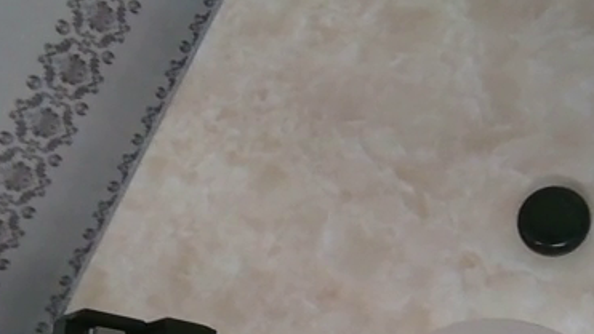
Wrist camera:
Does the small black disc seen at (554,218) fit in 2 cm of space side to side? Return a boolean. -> False
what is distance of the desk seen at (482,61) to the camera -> The camera is 50.0 cm from the desk seen at (482,61).
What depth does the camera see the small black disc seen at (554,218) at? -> Depth: 42.6 cm.
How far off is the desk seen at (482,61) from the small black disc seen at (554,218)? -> Approximately 15.3 cm.
